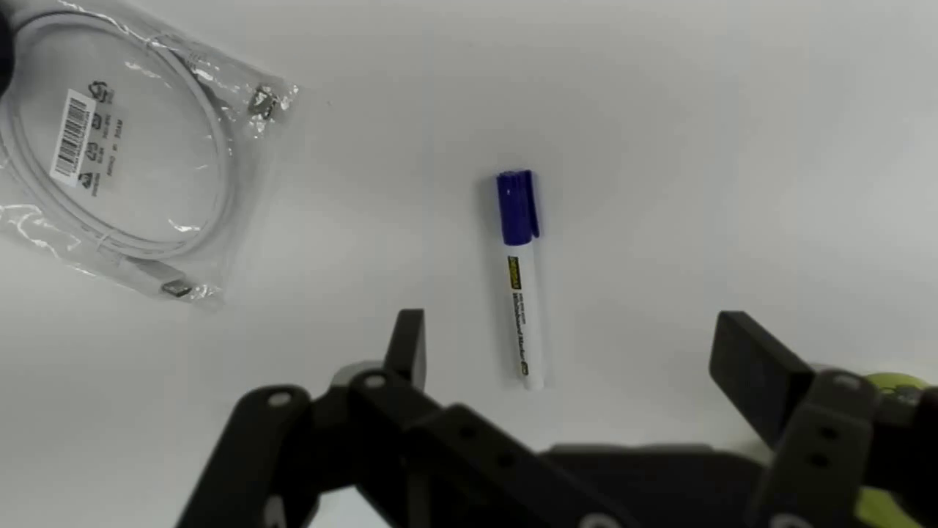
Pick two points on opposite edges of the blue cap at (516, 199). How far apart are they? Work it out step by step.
True size ~ 3.9 cm
Edges: (513, 171), (522, 244)
Size in pixels = sqrt((522 - 513)**2 + (244 - 171)**2) = 74 px
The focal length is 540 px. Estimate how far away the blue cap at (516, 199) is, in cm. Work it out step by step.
Distance = focal length * true size / size in pixels = 540 * 3.9 / 74 = 28.5 cm
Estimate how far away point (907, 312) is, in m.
0.30
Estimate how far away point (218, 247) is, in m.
0.32
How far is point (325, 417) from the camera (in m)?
0.11
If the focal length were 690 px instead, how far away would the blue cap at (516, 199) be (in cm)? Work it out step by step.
Distance = focal length * true size / size in pixels = 690 * 3.9 / 74 = 36.4 cm
